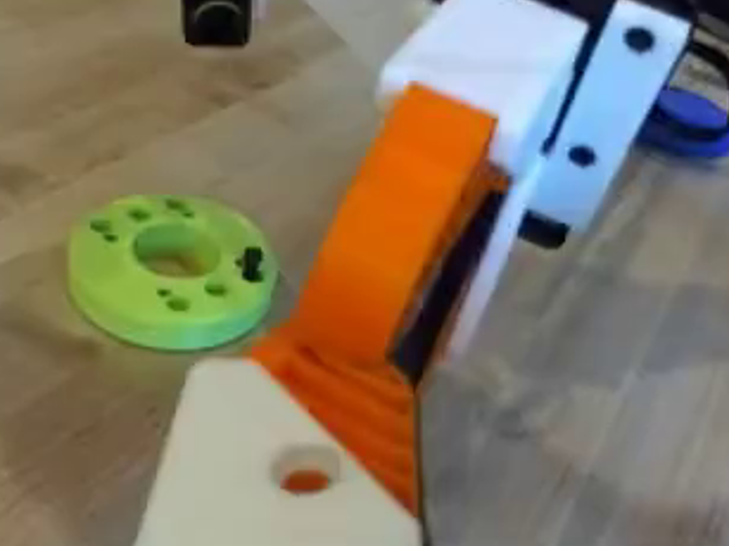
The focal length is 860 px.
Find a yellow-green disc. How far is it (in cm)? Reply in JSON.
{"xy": [172, 257], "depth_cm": 40.5}
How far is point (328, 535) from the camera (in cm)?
9.7
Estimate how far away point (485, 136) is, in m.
0.159
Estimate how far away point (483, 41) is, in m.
0.187
